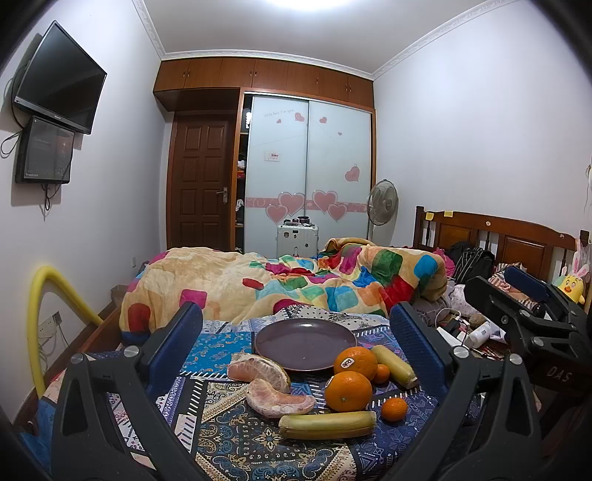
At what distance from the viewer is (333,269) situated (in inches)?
48.24

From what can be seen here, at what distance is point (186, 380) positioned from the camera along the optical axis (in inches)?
11.01

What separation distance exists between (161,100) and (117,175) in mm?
1206

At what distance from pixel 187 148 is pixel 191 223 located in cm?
96.0

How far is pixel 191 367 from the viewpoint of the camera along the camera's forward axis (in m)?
0.316

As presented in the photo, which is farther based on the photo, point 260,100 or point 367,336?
point 260,100

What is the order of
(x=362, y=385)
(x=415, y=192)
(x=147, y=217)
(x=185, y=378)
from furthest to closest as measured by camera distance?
(x=147, y=217) > (x=415, y=192) > (x=185, y=378) > (x=362, y=385)

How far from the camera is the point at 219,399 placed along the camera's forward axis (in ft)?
0.832

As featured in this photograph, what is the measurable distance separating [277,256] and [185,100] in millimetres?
2088

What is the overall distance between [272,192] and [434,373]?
2.236m

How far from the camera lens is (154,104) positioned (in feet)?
6.097

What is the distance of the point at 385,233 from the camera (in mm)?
2197

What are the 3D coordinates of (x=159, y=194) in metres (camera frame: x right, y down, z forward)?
(-1.721, -0.560, 2.448)

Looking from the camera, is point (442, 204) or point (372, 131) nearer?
point (442, 204)

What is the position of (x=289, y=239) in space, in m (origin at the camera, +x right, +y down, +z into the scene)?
(-0.063, 0.007, 1.949)

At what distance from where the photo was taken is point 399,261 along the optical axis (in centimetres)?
83.2

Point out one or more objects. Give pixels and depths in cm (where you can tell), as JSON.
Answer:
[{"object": "empty purple plate", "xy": [304, 344], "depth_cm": 41.1}, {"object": "colourful quilt", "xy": [281, 281]}, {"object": "patterned blue cloth", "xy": [229, 437]}, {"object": "yellow foam tube", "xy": [33, 318]}]

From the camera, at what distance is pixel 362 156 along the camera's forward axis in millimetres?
2360
